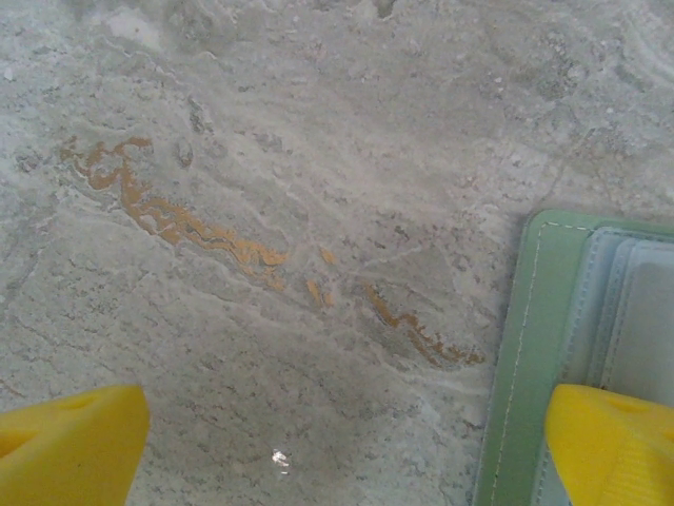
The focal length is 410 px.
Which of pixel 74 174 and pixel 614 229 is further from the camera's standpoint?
pixel 74 174

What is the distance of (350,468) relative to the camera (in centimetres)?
10.3

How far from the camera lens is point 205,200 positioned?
0.109m

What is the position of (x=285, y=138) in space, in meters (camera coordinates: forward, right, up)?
(0.107, -0.014, 0.030)

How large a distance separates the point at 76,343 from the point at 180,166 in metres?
0.058

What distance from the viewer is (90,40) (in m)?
0.114

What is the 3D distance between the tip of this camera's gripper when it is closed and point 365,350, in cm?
1.6

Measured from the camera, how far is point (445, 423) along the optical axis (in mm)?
100

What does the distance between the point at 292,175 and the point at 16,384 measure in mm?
99

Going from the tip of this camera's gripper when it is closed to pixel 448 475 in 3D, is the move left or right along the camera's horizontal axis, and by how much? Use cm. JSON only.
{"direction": "right", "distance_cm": 2.5}

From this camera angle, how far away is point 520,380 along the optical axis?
0.320ft

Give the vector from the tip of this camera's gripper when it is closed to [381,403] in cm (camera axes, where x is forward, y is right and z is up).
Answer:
(1.0, 0.9, -0.2)

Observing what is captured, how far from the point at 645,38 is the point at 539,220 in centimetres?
4.9

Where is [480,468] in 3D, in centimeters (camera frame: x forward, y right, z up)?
(9.9, 3.4, -5.2)

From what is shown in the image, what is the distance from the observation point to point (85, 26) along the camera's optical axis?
4.51 inches

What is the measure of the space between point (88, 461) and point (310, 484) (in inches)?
2.10

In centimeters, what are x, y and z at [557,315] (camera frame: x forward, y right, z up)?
(9.6, 5.0, -1.4)

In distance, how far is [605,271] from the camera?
0.307 ft

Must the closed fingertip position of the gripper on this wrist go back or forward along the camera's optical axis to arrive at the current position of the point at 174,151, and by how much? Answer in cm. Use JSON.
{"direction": "forward", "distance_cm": 1.8}

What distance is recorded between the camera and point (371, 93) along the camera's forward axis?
10.4 cm

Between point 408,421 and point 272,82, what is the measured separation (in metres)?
0.093

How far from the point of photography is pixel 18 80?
0.117 m

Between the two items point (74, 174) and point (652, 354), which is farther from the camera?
point (74, 174)

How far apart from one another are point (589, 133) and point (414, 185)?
0.139 feet
